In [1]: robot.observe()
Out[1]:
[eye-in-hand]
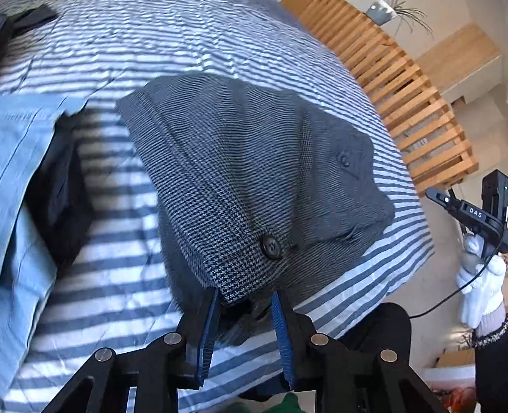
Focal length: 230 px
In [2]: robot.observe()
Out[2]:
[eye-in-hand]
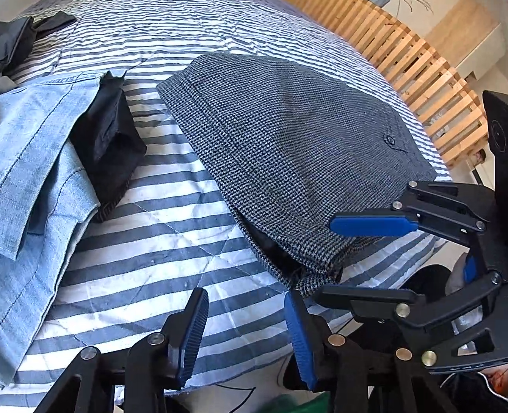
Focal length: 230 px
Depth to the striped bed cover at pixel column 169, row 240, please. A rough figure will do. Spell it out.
One hundred fifty-three millimetres.

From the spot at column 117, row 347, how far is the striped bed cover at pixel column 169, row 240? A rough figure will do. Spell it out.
Eighty-three millimetres.

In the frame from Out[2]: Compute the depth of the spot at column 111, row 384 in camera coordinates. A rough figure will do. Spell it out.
Fifty-one millimetres.

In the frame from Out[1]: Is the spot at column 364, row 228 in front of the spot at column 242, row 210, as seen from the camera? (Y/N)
N.

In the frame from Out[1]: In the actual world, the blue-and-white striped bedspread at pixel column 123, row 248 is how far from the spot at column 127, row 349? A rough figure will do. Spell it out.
Seventy-seven millimetres.

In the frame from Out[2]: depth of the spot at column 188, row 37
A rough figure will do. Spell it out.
Two hundred ninety-nine millimetres.

